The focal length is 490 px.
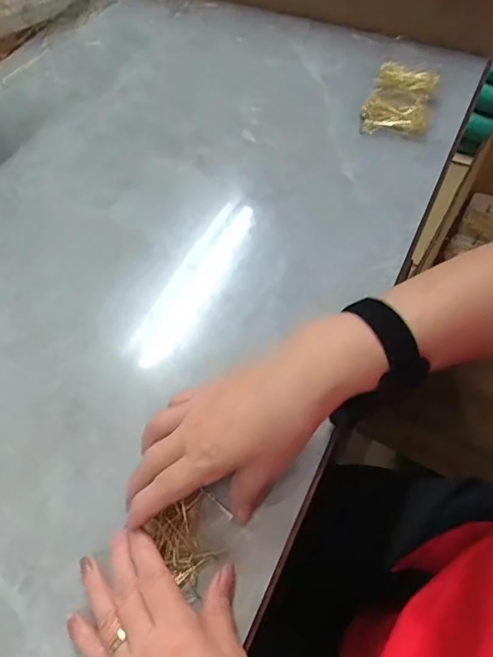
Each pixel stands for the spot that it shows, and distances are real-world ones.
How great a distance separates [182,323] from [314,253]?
0.149 meters

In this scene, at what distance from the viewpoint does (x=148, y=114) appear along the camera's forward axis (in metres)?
0.617

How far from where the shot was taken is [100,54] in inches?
27.36

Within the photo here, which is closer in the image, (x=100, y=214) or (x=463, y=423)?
(x=100, y=214)

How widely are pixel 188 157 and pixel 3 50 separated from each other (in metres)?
0.376

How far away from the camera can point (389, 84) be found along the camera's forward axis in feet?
1.988

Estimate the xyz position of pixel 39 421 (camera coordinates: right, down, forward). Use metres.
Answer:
(-0.169, 0.076, 0.400)

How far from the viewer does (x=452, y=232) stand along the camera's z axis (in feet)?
2.559

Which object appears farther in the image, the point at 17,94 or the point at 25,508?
the point at 17,94

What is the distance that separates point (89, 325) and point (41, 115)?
13.76 inches

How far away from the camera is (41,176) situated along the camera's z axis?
542 mm

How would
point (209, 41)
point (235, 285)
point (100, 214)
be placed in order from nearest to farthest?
point (235, 285) < point (100, 214) < point (209, 41)

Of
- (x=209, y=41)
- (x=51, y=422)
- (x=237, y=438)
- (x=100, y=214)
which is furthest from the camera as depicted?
(x=209, y=41)

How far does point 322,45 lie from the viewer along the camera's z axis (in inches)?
26.62

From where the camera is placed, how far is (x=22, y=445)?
39.0 centimetres

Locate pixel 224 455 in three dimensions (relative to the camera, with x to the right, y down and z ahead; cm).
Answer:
(-1.4, 7.9, 30.3)

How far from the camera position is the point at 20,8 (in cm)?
76.0

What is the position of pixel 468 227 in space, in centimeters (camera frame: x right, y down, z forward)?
(35.3, -16.1, 77.7)

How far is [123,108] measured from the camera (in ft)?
2.031

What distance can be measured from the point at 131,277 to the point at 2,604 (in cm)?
28.1

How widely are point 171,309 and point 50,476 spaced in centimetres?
17.3

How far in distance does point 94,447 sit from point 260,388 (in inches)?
6.52

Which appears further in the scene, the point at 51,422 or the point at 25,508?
the point at 51,422
